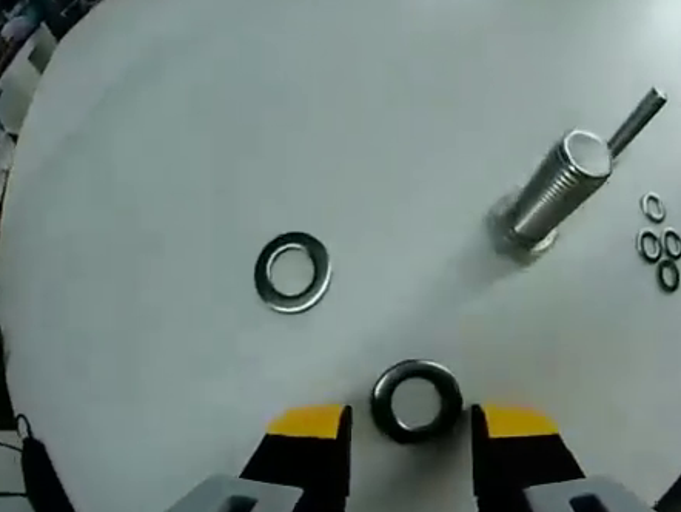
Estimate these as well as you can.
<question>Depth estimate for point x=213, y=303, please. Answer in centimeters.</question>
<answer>15.1 cm</answer>
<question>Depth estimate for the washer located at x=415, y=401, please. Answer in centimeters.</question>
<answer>12.2 cm</answer>
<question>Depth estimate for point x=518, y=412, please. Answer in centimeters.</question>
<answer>8.1 cm</answer>
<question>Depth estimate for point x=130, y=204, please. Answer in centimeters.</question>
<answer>18.3 cm</answer>
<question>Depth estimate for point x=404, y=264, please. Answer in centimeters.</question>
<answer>13.8 cm</answer>
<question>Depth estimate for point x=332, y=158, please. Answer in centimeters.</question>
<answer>16.0 cm</answer>
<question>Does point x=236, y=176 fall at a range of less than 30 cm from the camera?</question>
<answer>yes</answer>
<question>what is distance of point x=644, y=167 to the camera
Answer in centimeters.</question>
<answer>12.6 cm</answer>
